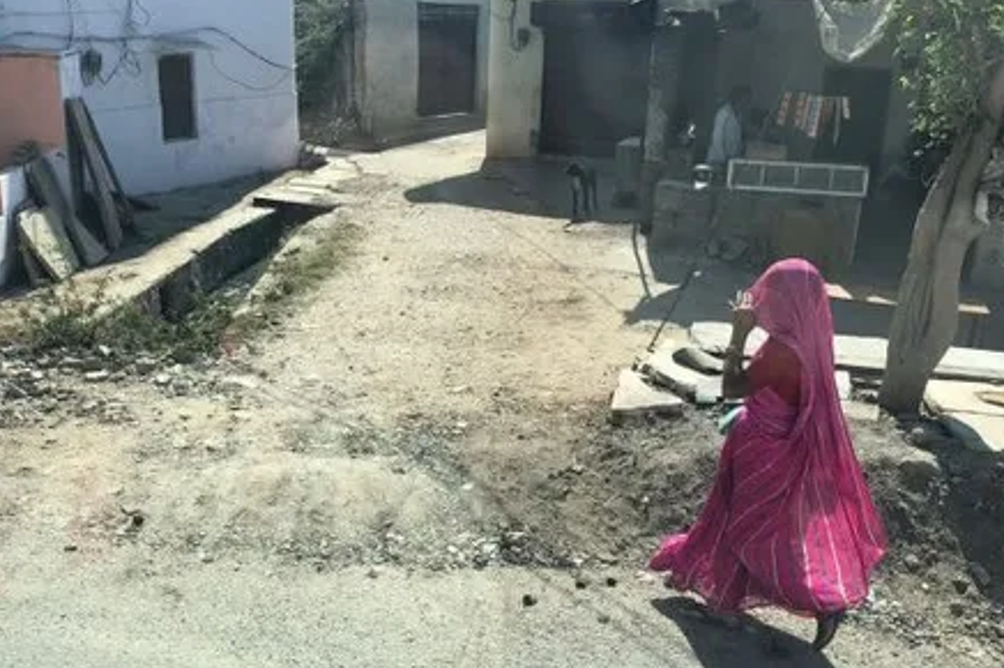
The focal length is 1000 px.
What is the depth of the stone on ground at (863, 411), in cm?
551.6
